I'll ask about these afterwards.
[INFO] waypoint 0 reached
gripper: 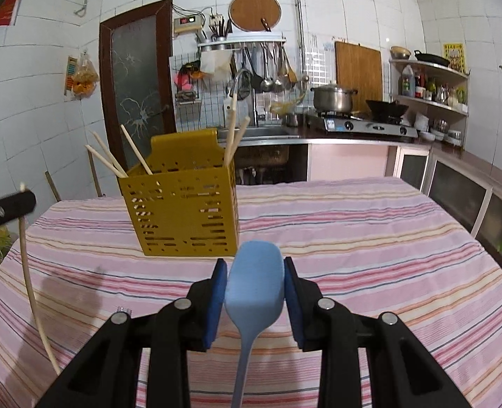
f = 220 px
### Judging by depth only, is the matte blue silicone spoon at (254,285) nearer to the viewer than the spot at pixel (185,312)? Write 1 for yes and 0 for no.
0

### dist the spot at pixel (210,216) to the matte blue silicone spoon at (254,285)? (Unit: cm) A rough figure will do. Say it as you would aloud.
Eighteen centimetres

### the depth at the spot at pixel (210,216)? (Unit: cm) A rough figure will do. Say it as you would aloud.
Twenty-seven centimetres

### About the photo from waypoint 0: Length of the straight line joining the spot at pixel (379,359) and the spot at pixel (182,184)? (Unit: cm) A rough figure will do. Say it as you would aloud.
Twenty-five centimetres

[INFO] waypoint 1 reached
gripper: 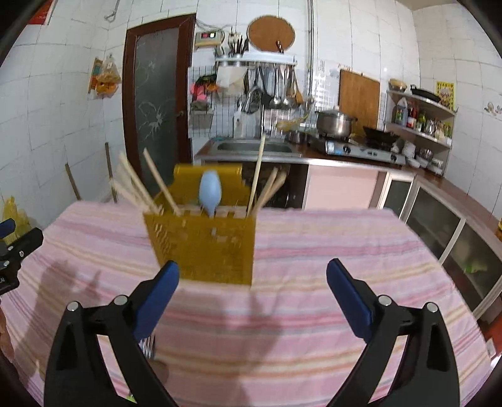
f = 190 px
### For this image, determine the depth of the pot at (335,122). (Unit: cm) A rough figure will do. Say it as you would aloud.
One hundred four centimetres

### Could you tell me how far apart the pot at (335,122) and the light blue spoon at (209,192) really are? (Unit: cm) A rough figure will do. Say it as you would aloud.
One hundred nine centimetres

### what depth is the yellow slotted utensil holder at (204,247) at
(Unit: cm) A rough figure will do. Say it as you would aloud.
Twenty-five centimetres

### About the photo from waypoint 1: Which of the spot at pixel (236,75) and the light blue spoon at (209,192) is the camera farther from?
The spot at pixel (236,75)

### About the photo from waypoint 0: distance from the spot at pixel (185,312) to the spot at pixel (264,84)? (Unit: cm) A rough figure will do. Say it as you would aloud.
One hundred forty-two centimetres

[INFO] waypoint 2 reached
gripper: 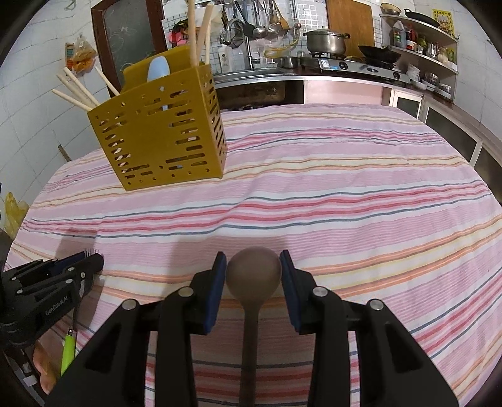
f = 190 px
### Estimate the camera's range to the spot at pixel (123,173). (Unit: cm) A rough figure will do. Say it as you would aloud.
Twenty-two centimetres

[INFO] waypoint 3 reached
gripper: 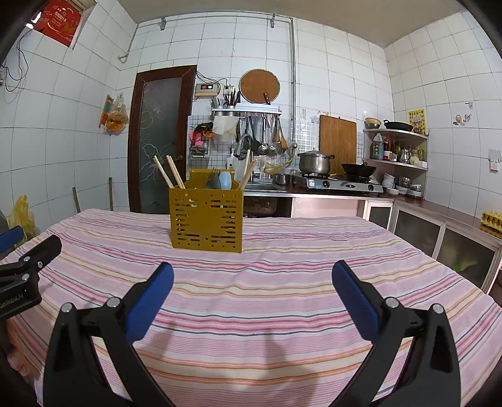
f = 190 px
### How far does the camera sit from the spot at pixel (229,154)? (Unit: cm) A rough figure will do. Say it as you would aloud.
One hundred sixty-four centimetres

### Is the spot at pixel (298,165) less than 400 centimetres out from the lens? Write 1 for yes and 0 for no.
1

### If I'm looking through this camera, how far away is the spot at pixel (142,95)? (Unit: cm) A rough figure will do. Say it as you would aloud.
One hundred forty-five centimetres

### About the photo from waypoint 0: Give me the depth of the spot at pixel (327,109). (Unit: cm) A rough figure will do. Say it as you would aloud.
One hundred ten centimetres

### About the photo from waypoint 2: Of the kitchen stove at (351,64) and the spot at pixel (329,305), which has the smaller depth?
The spot at pixel (329,305)

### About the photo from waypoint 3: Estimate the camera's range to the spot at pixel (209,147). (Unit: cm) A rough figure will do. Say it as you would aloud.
One hundred sixty-one centimetres

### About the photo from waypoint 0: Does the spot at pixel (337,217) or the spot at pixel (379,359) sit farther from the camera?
The spot at pixel (337,217)

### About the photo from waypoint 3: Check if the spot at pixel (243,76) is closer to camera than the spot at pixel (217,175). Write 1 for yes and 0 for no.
0

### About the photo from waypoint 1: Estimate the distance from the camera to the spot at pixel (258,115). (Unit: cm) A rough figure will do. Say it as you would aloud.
One hundred thirty-three centimetres

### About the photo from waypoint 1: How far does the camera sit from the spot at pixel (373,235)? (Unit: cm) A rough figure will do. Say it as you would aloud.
Thirty-nine centimetres

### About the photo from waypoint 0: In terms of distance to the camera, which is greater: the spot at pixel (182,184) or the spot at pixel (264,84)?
The spot at pixel (264,84)

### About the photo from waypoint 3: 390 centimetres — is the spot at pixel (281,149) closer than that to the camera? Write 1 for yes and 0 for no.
1

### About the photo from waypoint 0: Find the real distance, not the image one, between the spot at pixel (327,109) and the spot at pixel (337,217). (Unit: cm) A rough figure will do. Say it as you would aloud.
Ninety-eight centimetres

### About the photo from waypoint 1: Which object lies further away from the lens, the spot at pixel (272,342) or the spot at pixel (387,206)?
The spot at pixel (387,206)

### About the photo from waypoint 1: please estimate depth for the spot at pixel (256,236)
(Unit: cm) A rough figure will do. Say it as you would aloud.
Thirty-nine centimetres

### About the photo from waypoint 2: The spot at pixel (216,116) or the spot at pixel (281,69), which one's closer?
The spot at pixel (216,116)

